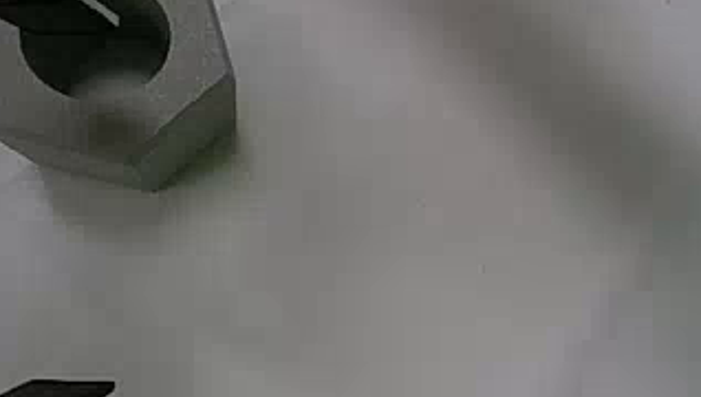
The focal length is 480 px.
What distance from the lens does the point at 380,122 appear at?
9.92 inches

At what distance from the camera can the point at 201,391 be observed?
0.21 metres

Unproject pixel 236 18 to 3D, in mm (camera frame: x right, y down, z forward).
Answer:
(-59, -94, 249)

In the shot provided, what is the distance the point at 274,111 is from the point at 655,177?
222 mm

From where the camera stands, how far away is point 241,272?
221 mm

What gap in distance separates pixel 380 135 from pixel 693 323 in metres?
0.20

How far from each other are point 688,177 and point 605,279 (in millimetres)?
88

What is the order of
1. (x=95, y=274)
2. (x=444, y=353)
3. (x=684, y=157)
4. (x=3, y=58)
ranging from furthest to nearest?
(x=684, y=157), (x=444, y=353), (x=95, y=274), (x=3, y=58)

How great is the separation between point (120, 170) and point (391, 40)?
157 mm

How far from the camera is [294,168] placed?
0.24m

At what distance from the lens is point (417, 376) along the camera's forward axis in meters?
0.23

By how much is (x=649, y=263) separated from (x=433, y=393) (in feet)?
0.47

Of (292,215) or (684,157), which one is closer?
(292,215)

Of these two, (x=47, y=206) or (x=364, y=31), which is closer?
(x=47, y=206)

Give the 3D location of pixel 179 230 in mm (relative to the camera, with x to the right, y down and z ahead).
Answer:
(-79, 15, 220)

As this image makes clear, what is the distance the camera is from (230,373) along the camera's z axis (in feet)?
0.69

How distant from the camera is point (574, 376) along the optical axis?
0.793ft

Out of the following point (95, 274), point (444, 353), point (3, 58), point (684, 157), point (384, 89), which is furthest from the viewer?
point (684, 157)

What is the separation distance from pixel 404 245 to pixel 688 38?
23.8 cm

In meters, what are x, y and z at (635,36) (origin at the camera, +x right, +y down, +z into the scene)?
(0.178, -0.101, 0.298)

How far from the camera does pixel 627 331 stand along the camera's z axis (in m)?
0.25

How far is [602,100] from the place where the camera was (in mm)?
282

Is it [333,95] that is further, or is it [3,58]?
[333,95]
